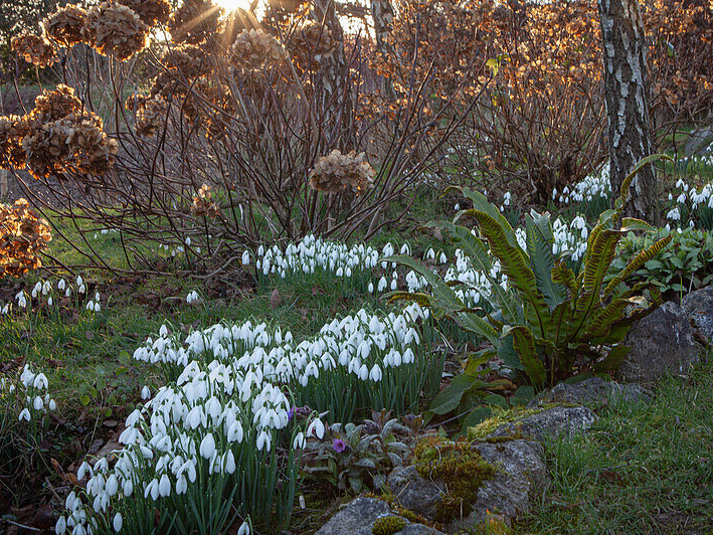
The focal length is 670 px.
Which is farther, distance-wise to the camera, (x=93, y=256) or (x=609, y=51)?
(x=93, y=256)

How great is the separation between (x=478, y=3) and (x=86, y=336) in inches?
220

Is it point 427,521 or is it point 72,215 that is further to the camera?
point 72,215

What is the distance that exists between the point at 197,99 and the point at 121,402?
2.75m

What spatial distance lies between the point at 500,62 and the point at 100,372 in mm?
5510

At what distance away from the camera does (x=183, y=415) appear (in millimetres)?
2639

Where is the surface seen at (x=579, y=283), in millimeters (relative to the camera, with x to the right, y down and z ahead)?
(1096, 74, 3269)

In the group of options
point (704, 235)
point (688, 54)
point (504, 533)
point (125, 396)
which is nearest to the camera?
point (504, 533)

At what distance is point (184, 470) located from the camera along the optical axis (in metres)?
2.22

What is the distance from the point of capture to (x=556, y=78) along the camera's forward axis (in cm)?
783

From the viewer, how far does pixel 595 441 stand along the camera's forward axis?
2680 millimetres

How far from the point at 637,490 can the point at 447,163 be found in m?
6.81

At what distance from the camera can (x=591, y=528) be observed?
7.23ft

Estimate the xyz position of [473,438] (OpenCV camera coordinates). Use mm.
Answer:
(459, 671, 2645)

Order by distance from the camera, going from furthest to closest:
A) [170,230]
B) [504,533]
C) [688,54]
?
[688,54] > [170,230] > [504,533]

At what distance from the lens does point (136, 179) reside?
6.78 metres

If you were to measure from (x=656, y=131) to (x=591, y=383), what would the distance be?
558 centimetres

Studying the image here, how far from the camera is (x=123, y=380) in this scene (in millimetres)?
3935

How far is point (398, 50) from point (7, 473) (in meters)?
7.12

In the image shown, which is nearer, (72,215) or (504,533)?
(504,533)

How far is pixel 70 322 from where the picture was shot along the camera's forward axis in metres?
5.04

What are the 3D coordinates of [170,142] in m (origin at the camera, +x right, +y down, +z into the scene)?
(-2.05, -1.39, 7.32)

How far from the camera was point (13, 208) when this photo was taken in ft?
15.6
